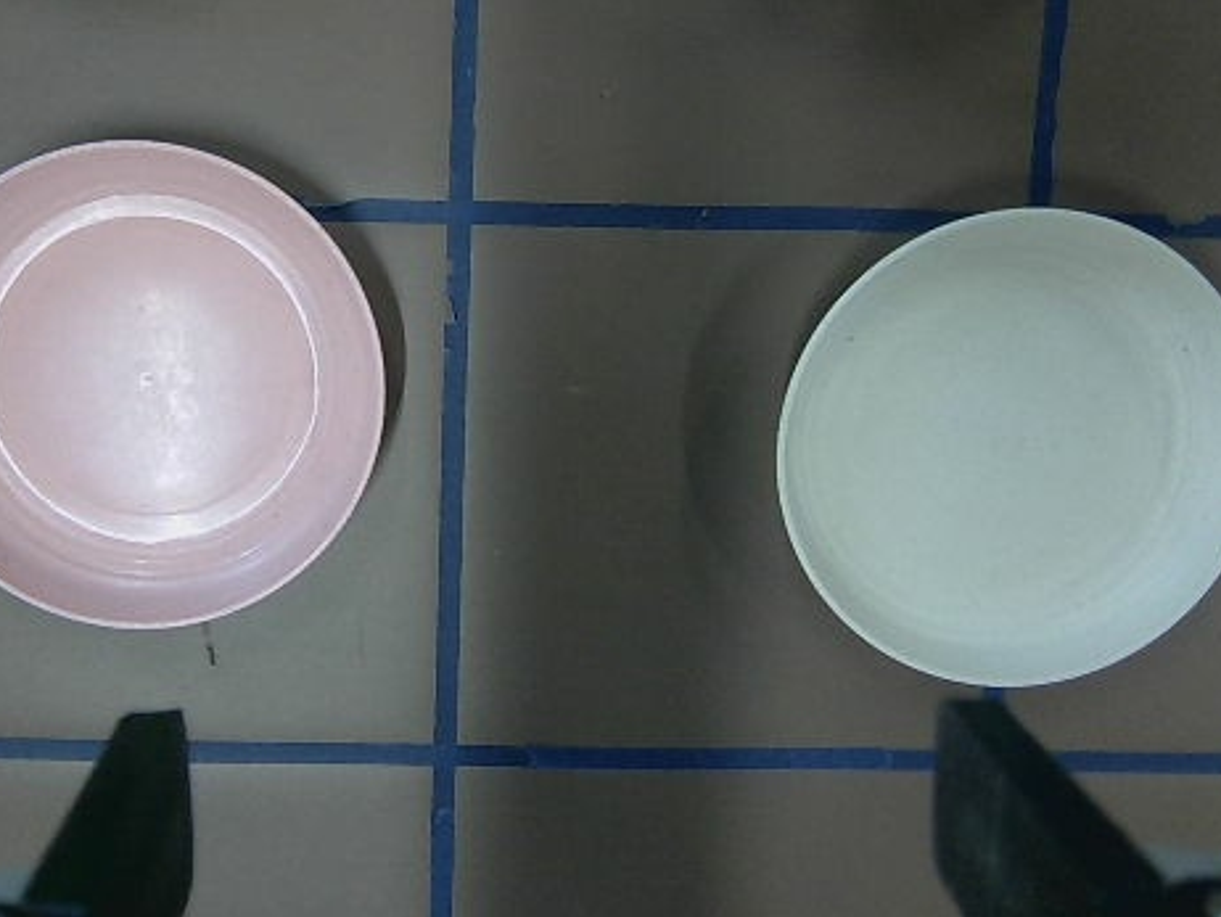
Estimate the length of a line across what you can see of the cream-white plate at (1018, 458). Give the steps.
Real size: about 20.0 cm
Opposite edges: (1020, 210), (1020, 685)
Size in pixels = 685 - 210 = 475 px
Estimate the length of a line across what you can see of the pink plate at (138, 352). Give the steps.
Real size: about 20.1 cm
Opposite edges: (134, 144), (134, 624)
Size in pixels = 624 - 144 = 480 px
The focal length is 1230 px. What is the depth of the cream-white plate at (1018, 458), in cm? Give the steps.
Distance = focal length * real size / size in pixels = 1230 * 20.0 / 475 = 51.8 cm
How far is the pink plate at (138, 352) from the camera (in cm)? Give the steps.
Distance = focal length * real size / size in pixels = 1230 * 20.1 / 480 = 51.5 cm
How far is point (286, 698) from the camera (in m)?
0.539
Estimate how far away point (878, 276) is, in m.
0.489
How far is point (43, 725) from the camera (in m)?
0.539
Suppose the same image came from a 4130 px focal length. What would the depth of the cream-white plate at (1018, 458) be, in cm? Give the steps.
Distance = focal length * real size / size in pixels = 4130 * 20.0 / 475 = 173.9 cm
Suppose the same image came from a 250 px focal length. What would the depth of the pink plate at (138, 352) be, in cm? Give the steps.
Distance = focal length * real size / size in pixels = 250 * 20.1 / 480 = 10.5 cm
